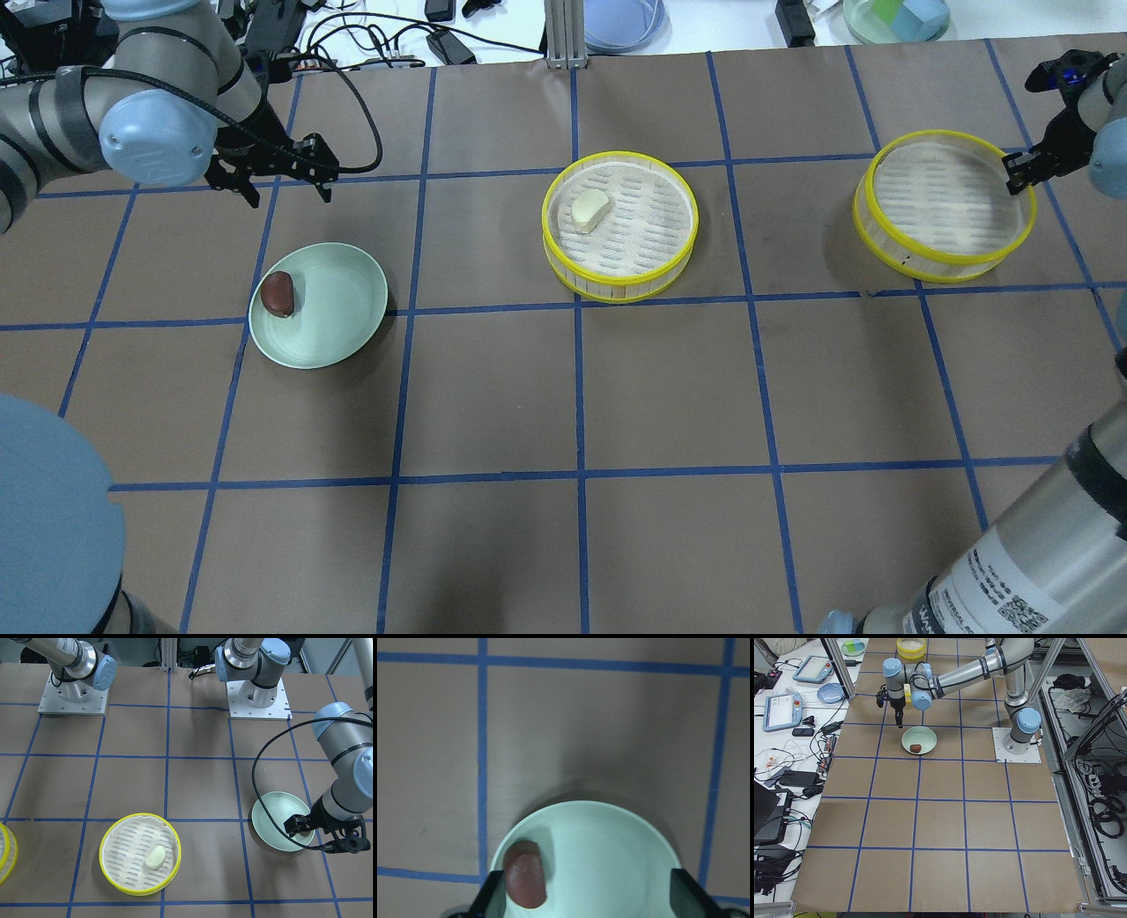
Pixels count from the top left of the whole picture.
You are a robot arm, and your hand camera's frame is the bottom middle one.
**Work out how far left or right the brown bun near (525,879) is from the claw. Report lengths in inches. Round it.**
left by 2 in

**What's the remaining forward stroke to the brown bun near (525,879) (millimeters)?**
93 mm

